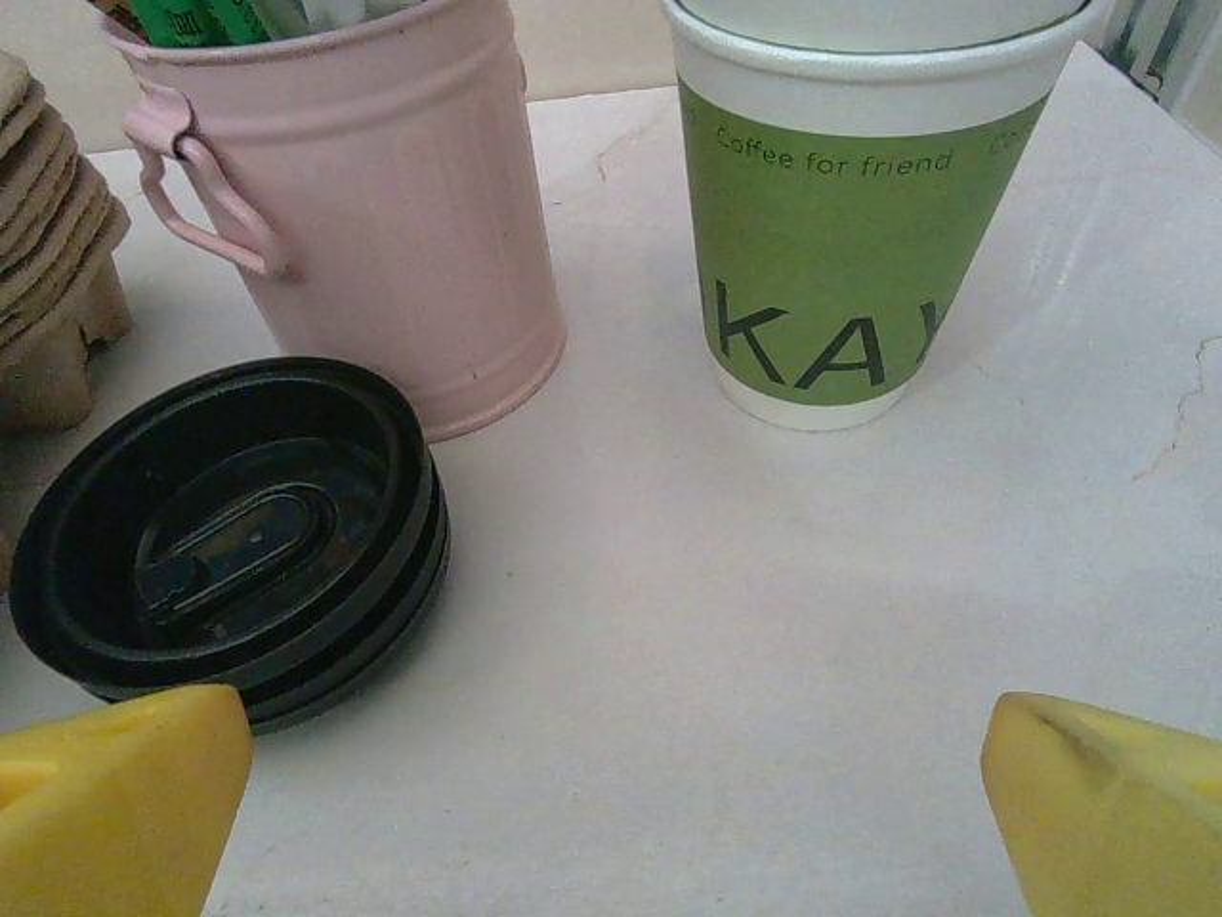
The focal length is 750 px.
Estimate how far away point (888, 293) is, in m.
0.174
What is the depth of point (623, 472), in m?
0.215
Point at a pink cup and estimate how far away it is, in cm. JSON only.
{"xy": [358, 161], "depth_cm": 16.2}
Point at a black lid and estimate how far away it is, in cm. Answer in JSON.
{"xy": [249, 535], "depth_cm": 18.0}
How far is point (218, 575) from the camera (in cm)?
17.2
